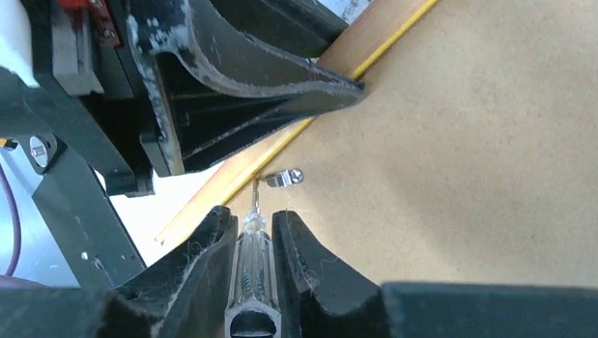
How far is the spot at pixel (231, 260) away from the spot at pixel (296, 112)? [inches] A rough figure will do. 3 inches
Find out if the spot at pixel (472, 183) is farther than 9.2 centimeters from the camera Yep
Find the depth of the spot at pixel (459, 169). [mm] 173 millimeters
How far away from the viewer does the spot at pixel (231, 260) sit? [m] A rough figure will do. 0.11 meters
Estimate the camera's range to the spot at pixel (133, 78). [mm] 96 millimeters
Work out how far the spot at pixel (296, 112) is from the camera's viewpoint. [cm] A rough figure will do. 16 centimeters
